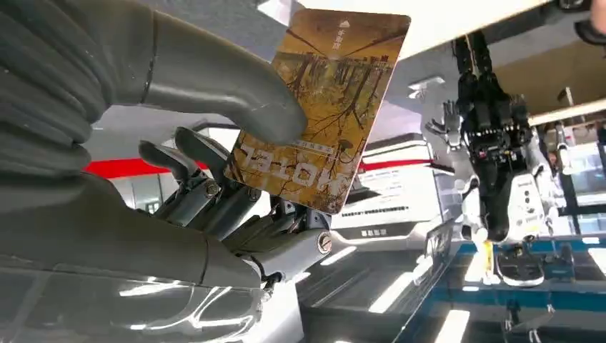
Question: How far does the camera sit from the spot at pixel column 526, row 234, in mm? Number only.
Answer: 1708

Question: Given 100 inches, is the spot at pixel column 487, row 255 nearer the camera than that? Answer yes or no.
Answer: Yes

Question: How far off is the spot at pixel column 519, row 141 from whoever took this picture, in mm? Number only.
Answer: 1788

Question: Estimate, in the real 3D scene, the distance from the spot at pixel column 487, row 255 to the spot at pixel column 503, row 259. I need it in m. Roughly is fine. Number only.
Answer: 0.09

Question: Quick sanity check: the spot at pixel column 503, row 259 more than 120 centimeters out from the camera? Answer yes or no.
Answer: Yes

